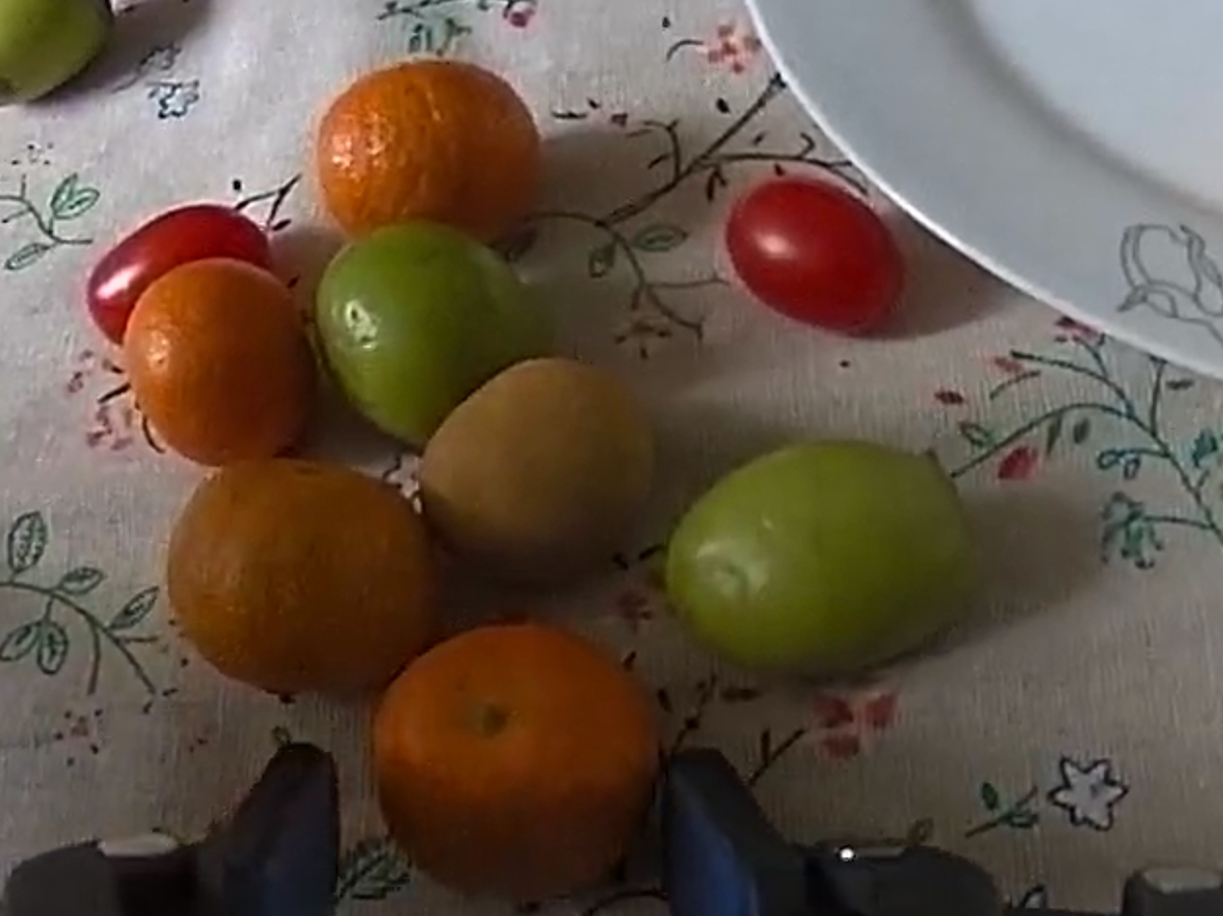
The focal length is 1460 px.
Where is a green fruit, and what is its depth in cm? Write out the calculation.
Position in the image: (821, 559)
Opposite edges: (676, 608), (961, 513)
Size in the image = sqrt((961 - 676)^2 + (608 - 513)^2) = 300 px
Physical size ≈ 3.5 cm
Distance from the camera = focal length * physical size / size in the image = 1460 * 3.5 / 300 = 17.0 cm
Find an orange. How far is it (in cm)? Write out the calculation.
Position in the image: (516, 752)
Opposite edges: (516, 624), (516, 899)
Size in the image = 899 - 624 = 275 px
Physical size ≈ 3.1 cm
Distance from the camera = focal length * physical size / size in the image = 1460 * 3.1 / 275 = 16.5 cm
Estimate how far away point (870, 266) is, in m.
0.19
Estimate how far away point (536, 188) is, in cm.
21.7
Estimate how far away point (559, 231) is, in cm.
22.4
